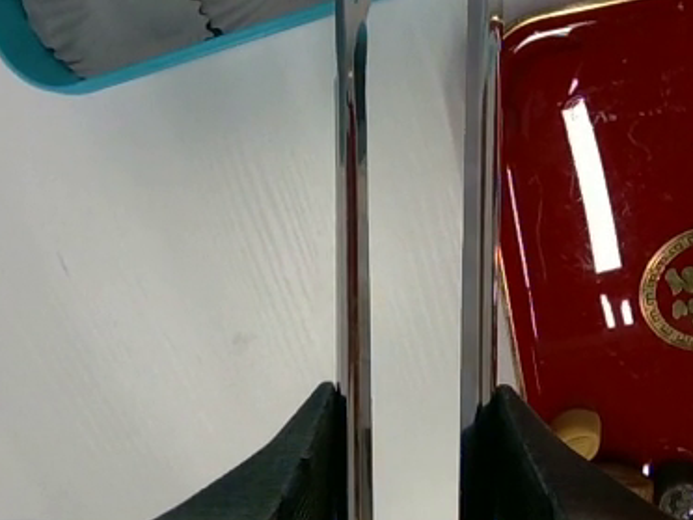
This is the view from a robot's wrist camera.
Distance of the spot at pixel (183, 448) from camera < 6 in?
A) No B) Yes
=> A
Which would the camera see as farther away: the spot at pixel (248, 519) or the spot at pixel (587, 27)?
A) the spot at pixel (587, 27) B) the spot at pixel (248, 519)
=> A
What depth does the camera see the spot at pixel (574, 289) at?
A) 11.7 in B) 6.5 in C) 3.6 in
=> A
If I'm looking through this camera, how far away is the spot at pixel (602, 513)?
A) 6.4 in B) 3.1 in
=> B
